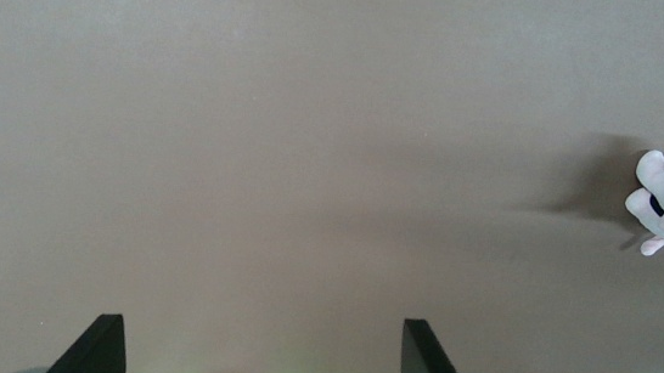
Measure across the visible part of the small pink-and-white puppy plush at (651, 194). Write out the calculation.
Actual size ≈ 14.2 cm
Opposite edges: (651, 151), (651, 254)
Size in pixels = 254 − 151 = 103 px
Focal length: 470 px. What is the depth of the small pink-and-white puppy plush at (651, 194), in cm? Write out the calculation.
Depth = focal length × actual size ÷ size in pixels = 470 × 14.2 ÷ 103 = 64.8 cm
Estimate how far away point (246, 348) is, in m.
0.692
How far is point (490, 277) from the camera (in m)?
0.662
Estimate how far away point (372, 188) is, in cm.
63.7
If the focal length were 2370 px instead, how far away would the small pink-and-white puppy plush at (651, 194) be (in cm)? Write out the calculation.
Depth = focal length × actual size ÷ size in pixels = 2370 × 14.2 ÷ 103 = 326.7 cm
